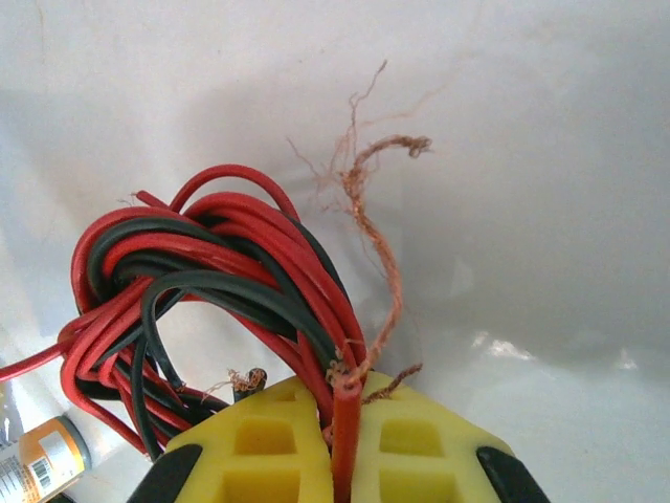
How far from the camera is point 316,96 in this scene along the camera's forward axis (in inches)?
4.38

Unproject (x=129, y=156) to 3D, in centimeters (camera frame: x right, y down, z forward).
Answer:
(-8.5, -4.0, 17.1)

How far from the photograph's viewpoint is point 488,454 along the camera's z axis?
2.40 inches

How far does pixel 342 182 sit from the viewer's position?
0.367 feet

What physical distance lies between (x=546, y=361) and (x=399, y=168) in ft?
0.19

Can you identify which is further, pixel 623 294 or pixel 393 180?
pixel 393 180

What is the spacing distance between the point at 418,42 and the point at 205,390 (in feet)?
0.55

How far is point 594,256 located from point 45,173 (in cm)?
25.5

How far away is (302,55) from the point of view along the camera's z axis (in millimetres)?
110

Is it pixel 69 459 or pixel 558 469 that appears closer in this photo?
pixel 558 469

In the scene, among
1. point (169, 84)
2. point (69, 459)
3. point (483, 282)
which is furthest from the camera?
point (69, 459)

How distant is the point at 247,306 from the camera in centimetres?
8.5

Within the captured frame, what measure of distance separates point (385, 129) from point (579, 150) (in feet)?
0.14

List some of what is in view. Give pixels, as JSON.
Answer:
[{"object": "looped cables", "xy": [210, 272]}]

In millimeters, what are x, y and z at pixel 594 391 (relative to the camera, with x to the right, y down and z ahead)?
(59, 32, 92)

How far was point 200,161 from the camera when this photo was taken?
146 millimetres

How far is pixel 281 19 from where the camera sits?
0.362 ft

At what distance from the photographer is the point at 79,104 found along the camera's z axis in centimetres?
18.1
